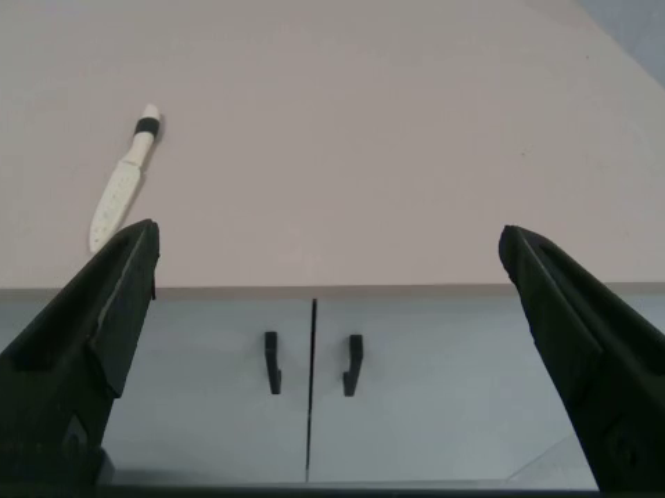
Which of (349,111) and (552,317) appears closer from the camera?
(552,317)

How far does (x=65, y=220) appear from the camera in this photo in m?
0.39

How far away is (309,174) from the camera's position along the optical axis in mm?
455

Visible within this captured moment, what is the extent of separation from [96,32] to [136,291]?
26.88 inches

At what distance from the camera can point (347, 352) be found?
1.608 ft

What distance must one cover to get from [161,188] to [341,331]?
0.23m

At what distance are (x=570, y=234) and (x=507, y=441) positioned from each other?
17.35 inches

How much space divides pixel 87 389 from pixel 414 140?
470 millimetres

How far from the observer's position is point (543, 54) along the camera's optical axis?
0.66 metres

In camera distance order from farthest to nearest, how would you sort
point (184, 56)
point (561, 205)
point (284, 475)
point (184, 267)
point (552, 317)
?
1. point (284, 475)
2. point (184, 56)
3. point (561, 205)
4. point (184, 267)
5. point (552, 317)

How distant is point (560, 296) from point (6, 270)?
1.328ft

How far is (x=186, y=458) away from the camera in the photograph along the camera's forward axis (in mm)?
748

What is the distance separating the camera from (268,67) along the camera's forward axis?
59.0cm

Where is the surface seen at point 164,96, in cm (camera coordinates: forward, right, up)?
(52.6, -20.3, 18.4)

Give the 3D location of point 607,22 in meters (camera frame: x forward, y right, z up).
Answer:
(0.839, 0.490, 0.406)

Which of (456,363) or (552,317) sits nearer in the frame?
(552,317)

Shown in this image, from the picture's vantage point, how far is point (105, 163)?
1.451ft

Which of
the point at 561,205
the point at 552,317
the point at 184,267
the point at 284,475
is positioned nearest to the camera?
the point at 552,317

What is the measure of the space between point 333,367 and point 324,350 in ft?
0.13

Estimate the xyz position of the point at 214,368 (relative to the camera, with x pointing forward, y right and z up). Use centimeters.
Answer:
(48.8, -13.1, -13.2)

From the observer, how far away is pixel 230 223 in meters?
0.40

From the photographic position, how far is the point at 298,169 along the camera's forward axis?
458mm

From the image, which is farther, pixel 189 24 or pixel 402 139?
pixel 189 24
